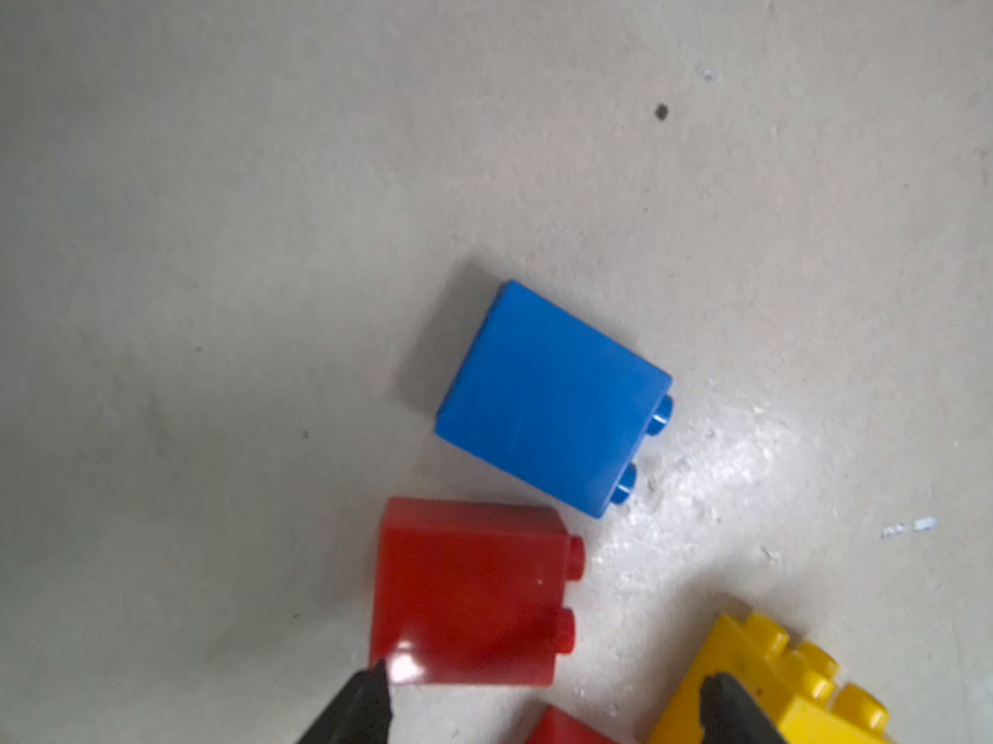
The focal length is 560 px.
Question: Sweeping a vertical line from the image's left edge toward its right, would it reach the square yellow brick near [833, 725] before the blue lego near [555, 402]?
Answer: No.

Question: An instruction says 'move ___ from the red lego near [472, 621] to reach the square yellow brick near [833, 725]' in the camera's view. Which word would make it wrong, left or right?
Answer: Left.

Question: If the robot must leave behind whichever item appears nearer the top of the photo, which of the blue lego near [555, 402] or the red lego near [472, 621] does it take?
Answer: The red lego.

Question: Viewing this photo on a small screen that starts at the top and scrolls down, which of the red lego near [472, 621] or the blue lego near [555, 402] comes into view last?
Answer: The red lego.

